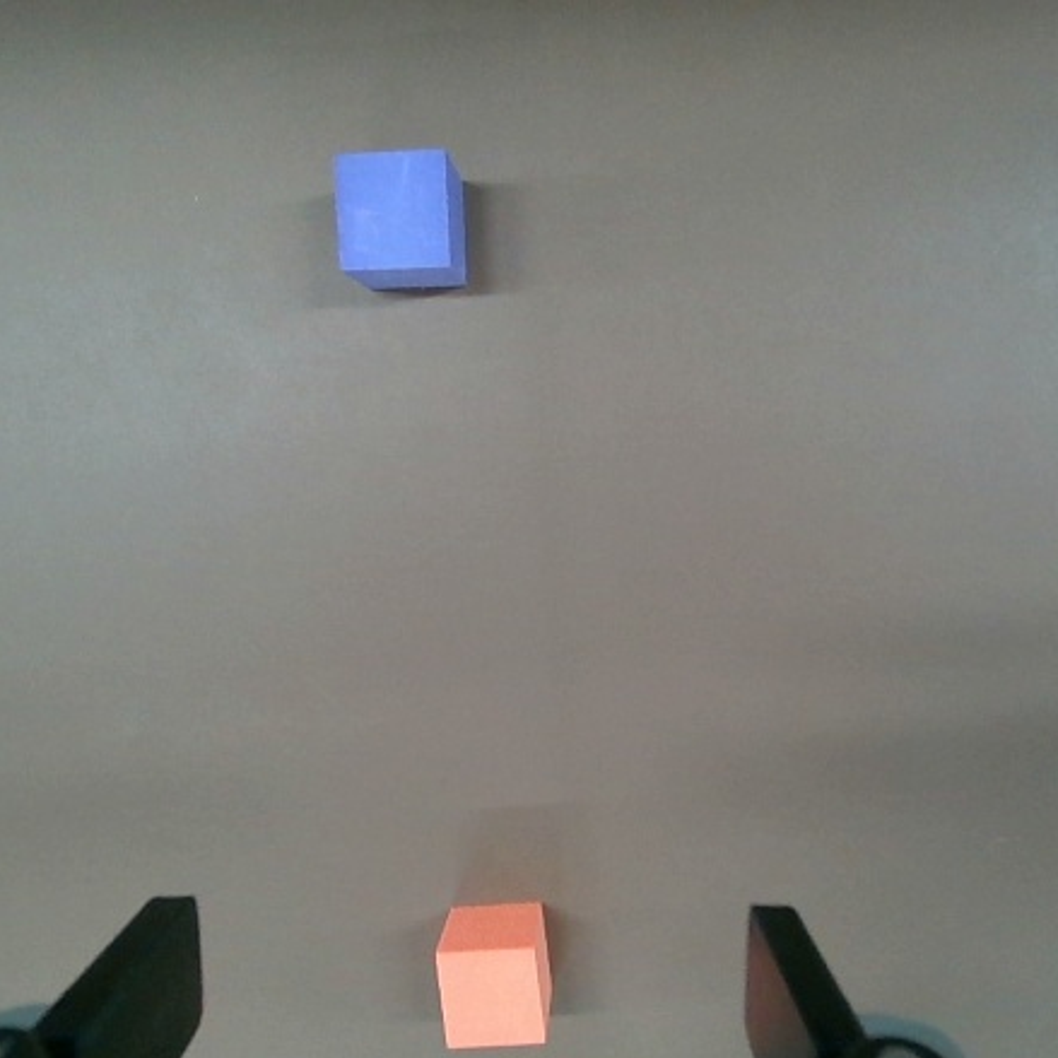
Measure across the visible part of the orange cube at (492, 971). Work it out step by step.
True span: about 8.3 cm
Edge pixels: (489, 905), (497, 1047)
Span in the image = sqrt((497 - 489)^2 + (1047 - 905)^2) = 142 px
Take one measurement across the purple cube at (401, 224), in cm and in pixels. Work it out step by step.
True span: about 7.1 cm
Edge pixels: (398, 149), (404, 289)
Span in the image = sqrt((404 - 398)^2 + (289 - 149)^2) = 140 px
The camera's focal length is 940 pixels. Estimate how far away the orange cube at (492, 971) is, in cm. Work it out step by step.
Depth = focal length * true span / span in the image = 940 * 8.3 / 142 = 54.9 cm
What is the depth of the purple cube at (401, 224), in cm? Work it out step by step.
Depth = focal length * true span / span in the image = 940 * 7.1 / 140 = 47.7 cm
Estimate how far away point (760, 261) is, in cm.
53.9
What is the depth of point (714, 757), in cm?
58.7
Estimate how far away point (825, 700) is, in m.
0.58
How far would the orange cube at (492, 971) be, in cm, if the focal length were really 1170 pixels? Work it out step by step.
Depth = focal length * true span / span in the image = 1170 * 8.3 / 142 = 68.4 cm
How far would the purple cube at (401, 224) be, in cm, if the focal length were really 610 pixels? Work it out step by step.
Depth = focal length * true span / span in the image = 610 * 7.1 / 140 = 30.9 cm
